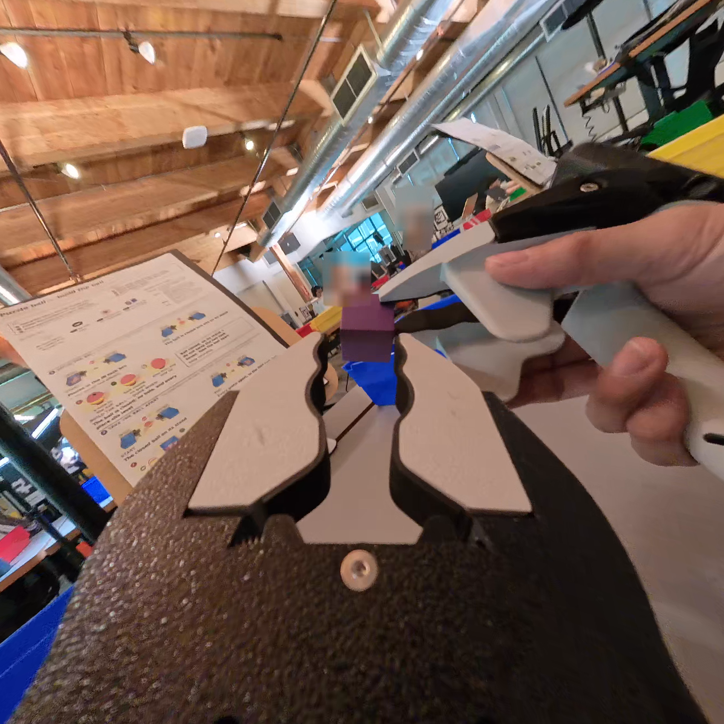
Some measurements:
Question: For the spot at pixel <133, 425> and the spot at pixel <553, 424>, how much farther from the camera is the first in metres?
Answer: 0.11

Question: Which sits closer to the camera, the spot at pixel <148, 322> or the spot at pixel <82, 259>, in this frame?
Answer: spot at pixel <148, 322>

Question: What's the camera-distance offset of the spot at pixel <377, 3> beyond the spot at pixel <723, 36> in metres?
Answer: 1.32

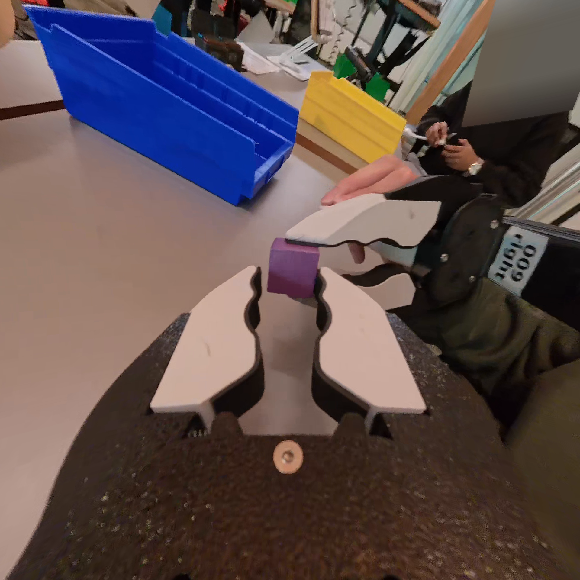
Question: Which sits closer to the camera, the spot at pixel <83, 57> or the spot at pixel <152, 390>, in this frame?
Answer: spot at pixel <152, 390>

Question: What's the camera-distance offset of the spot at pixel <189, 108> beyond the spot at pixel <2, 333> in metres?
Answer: 0.10

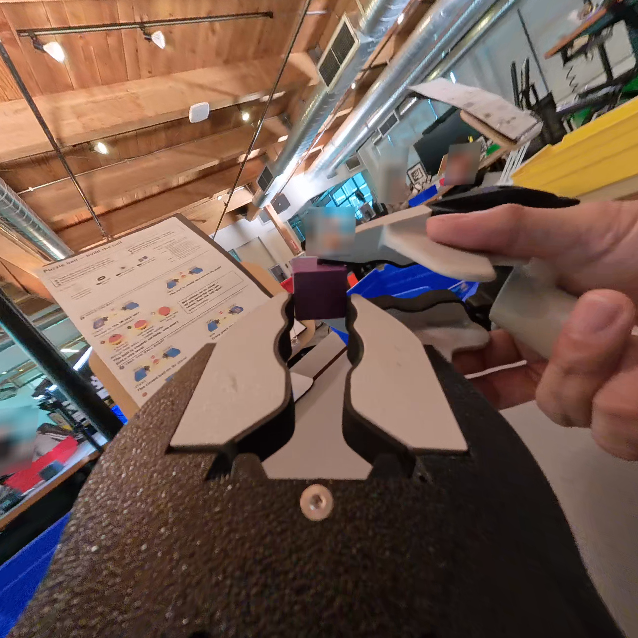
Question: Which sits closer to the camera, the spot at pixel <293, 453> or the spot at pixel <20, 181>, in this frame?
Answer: spot at pixel <293, 453>

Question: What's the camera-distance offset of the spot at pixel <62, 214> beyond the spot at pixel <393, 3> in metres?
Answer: 0.70

